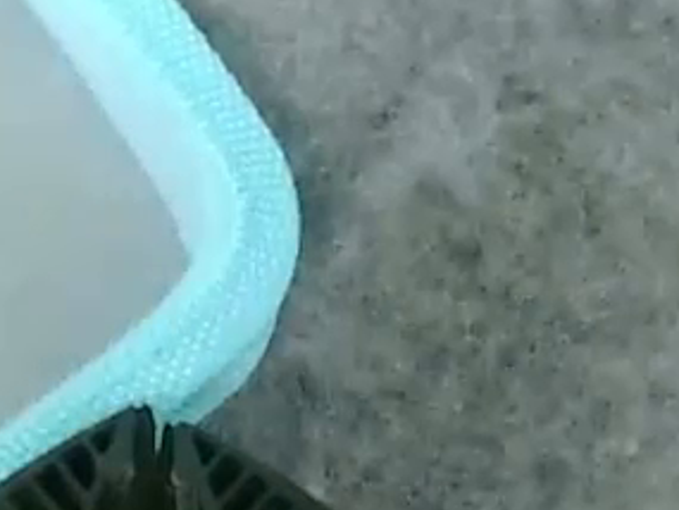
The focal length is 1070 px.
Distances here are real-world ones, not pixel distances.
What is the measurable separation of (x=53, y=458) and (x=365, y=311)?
2.20 inches

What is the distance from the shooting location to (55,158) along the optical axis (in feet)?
0.476

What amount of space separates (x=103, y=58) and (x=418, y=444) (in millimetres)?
69

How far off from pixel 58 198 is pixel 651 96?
95 millimetres

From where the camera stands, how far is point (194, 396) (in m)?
0.133

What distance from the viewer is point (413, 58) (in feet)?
0.542

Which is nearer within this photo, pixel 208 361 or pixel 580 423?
pixel 208 361

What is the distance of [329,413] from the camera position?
0.494 ft

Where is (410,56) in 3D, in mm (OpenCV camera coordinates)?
(11, -30, 165)

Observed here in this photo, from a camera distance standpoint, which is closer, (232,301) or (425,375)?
(232,301)

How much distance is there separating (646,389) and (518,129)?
0.143 feet

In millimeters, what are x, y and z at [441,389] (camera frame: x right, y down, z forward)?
(15, 19, 156)

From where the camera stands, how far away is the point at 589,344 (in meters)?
0.165

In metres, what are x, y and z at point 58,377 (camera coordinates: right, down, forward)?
(-0.037, 0.016, 0.139)

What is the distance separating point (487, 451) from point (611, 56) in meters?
0.066

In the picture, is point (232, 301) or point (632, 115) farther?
point (632, 115)

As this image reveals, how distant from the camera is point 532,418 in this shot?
0.160 metres

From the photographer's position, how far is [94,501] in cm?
10.8

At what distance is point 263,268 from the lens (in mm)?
136

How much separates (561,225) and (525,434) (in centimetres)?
3.2

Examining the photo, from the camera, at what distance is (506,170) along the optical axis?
0.166 meters
